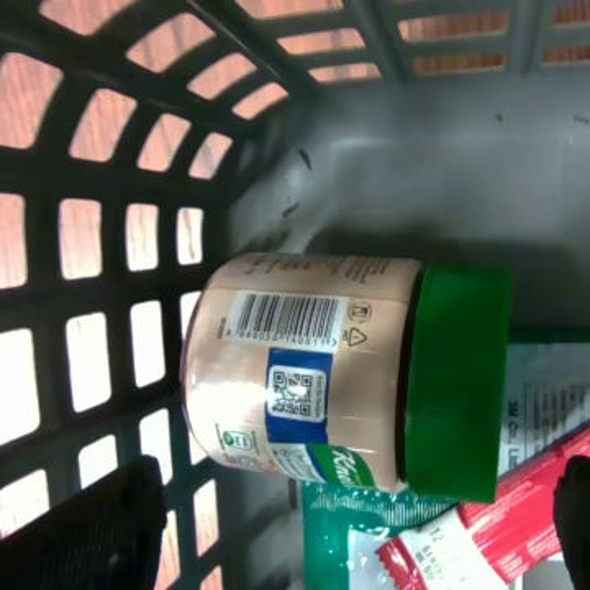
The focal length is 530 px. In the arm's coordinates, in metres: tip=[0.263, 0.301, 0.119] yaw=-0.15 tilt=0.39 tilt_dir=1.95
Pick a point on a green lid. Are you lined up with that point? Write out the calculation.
Green lid: pixel (458, 361)
Where the gripper would land: (381, 421)
Error right in the image ≈ 0.018 m
Error up in the image ≈ 0.015 m
Image right, in the arm's axes = (cos(yaw), sin(yaw)) = (cos(-0.15), sin(-0.15)) = (0.989, -0.149)
Image up, in the arm's axes = (-sin(yaw), cos(yaw)) = (0.149, 0.989)
Move = error right × image right + error up × image up = 0.018 × (0.989, -0.149) + 0.015 × (0.149, 0.989) = (0.020, 0.012) m
Goal = tip + move = (0.263, 0.301) + (0.020, 0.012) = (0.283, 0.313) m
Length of the move = √(0.020² + 0.012²) = 0.023 m
Lined up (within 0.02 m)? 0.023 ≥ 0.02, so no
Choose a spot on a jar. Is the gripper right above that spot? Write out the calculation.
Jar: pixel (344, 351)
Where the gripper would land: (381, 421)
Error right in the image ≈ -0.009 m
Error up in the image ≈ 0.016 m
Image right, in the arm's axes = (cos(yaw), sin(yaw)) = (cos(-0.15), sin(-0.15)) = (0.989, -0.149)
Image up, in the arm's axes = (-sin(yaw), cos(yaw)) = (0.149, 0.989)
Move = error right × image right + error up × image up = -0.009 × (0.989, -0.149) + 0.016 × (0.149, 0.989) = (-0.007, 0.017) m
Goal = tip + move = (0.263, 0.301) + (-0.007, 0.017) = (0.256, 0.318) m
Length of the move = √((-0.007)² + 0.017²) = 0.018 m
Lined up (within 0.02 m)? 0.018 < 0.02, so yes
